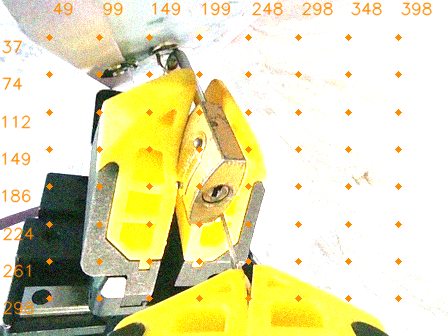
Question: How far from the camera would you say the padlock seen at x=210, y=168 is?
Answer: 0.091 meters

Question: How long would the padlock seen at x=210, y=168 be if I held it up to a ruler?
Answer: 0.037 meters

